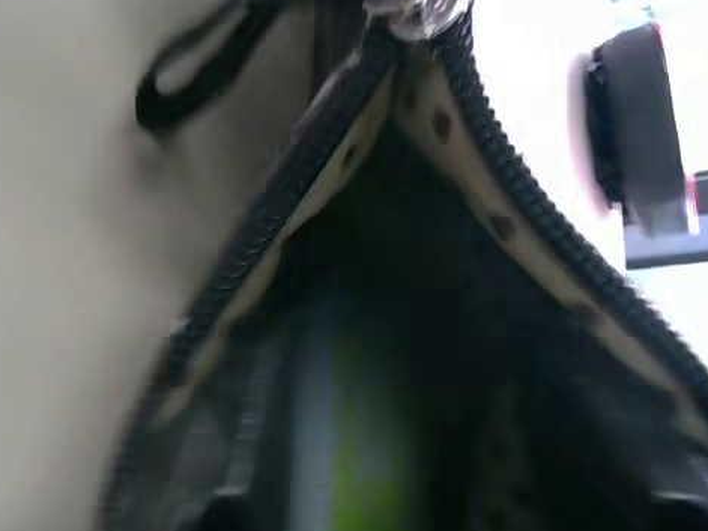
How far away does the light-green highlighter at [364, 476] sit from the point where this was shot?
(A) 9.5 cm
(B) 4.1 cm
(C) 6.3 cm
A
Can you tell how far the spot at pixel [360, 297] is from the camera?
(A) 5.0 cm
(B) 10.0 cm
(C) 2.5 cm
B
distance from camera to the spot at pixel [361, 471]?
(A) 9.5 cm
(B) 15.1 cm
A
Would the spot at pixel [639, 345] be more than 10 cm from the camera in this shot?
(A) No
(B) Yes
A
How long would a straight line from the spot at pixel [257, 446] to the spot at pixel [465, 48] be?
(A) 8.9 cm
(B) 5.4 cm
B
Please tell me the depth of the spot at pixel [600, 289] as seen from the camera.
(A) 15.2 cm
(B) 7.1 cm
(C) 32.6 cm
B
